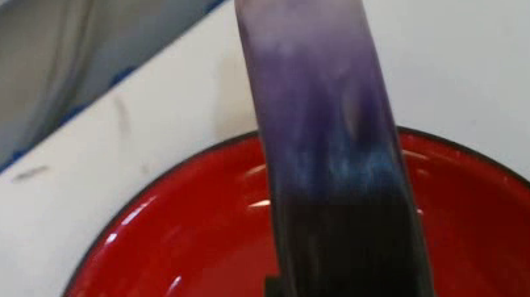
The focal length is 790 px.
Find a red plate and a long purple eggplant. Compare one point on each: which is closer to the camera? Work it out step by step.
Red plate: at (171, 276), depth ≈ 35.8 cm
Long purple eggplant: at (350, 243), depth ≈ 14.2 cm
Compare the depths: 14.2 < 35.8
Answer: long purple eggplant
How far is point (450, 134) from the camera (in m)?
0.36
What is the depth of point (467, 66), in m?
0.37
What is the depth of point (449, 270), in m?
0.34
